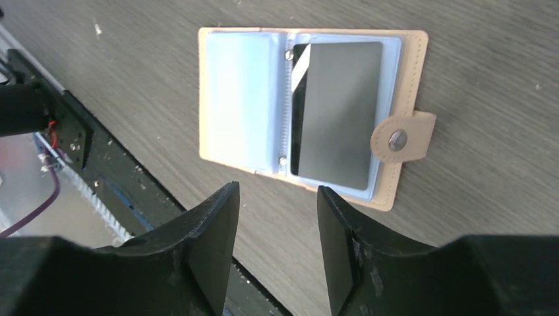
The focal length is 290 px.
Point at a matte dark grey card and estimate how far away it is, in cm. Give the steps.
Position in the image: (344, 65)
Endpoints: (332, 182), (346, 43)
Apparent size = √((346 − 332)² + (182 − 43)²) = 140 px
True size ≈ 8.5 cm
Distance = focal length × true size ÷ apparent size = 290 × 8.5 ÷ 140 = 17.6 cm
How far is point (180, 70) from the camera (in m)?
0.242
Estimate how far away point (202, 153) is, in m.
0.245
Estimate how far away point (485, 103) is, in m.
0.138
